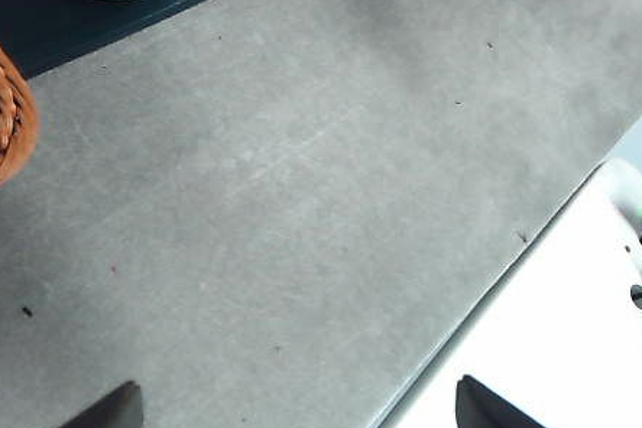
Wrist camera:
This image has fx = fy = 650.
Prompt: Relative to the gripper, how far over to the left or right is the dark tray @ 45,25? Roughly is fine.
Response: The arm's lateral step to align the jaws with the dark tray @ 45,25 is 13cm left.

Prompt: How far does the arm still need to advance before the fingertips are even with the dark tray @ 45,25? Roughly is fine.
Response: Only counting the approach direction, the dark tray @ 45,25 is forward of the fingertip plane by 26cm.

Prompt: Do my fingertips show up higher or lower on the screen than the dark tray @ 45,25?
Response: In the frame, the fingertips appear lower than the dark tray @ 45,25.

